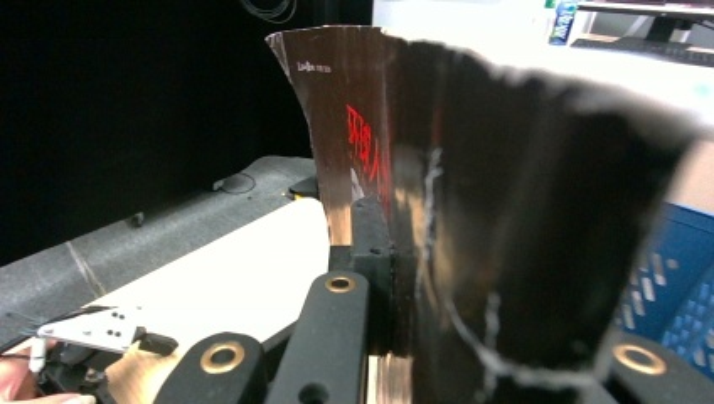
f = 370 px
Find the depth of pixel (x=36, y=66). Around 1.05 metres.
Compute the norm of the vector from pixel (x=36, y=66) to pixel (x=140, y=148). Around 0.40 metres.
Give the depth of pixel (x=140, y=148) relative to the camera. Around 1.39 metres.
How far from pixel (x=154, y=138) is pixel (x=81, y=79)? Around 0.31 metres.
Is pixel (x=154, y=138) at less than 2.9 metres from the camera? Reply YES or NO. YES.
Tell which is farther away: pixel (x=39, y=85) or pixel (x=283, y=118). Pixel (x=283, y=118).
checking depth order, pixel (x=248, y=125) or pixel (x=81, y=79) nearer the camera? Pixel (x=81, y=79).
